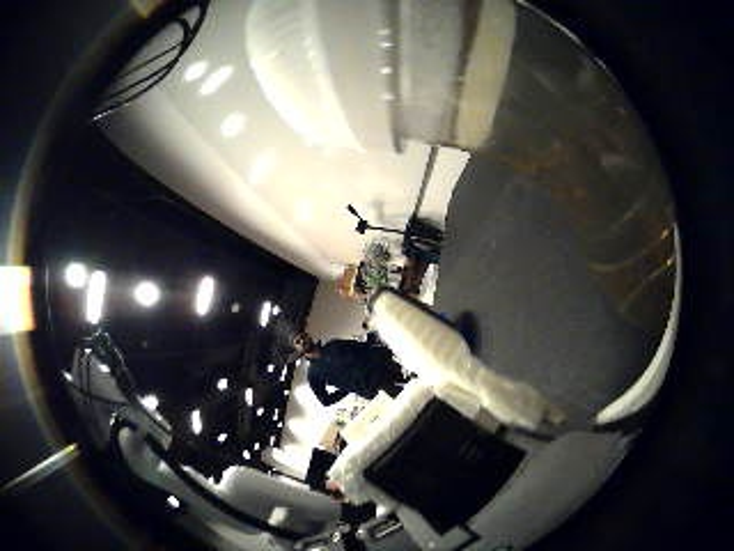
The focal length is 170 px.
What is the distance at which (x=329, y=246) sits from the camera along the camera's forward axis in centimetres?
245.4

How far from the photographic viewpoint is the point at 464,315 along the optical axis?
399mm

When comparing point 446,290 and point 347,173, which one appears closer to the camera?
point 446,290

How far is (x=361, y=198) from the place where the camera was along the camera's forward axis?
3.619 ft

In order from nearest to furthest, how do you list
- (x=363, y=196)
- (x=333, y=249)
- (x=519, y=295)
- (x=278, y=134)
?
(x=519, y=295) < (x=278, y=134) < (x=363, y=196) < (x=333, y=249)

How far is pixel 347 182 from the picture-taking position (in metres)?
0.98

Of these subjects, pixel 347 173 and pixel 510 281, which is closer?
pixel 510 281

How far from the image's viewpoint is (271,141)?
72.5 centimetres

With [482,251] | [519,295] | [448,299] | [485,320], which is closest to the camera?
[519,295]

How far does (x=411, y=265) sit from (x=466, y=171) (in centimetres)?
97.8

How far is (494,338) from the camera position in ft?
0.82

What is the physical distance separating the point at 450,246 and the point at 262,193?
1.57 m

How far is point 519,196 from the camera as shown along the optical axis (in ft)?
0.80

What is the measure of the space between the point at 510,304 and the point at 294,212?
1761 mm

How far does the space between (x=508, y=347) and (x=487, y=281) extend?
161 mm

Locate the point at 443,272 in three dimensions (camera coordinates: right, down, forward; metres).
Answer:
(0.315, 0.002, 0.672)

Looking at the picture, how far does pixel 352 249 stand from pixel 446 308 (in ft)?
5.89

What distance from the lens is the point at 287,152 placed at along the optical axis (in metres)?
0.81

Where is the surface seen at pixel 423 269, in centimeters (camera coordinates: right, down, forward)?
(50.3, -1.7, 148.8)

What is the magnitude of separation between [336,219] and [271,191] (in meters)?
0.61

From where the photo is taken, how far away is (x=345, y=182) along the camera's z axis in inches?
38.52

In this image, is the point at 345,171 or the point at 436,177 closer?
the point at 436,177

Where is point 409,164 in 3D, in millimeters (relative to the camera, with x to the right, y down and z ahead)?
(202, -494, 716)
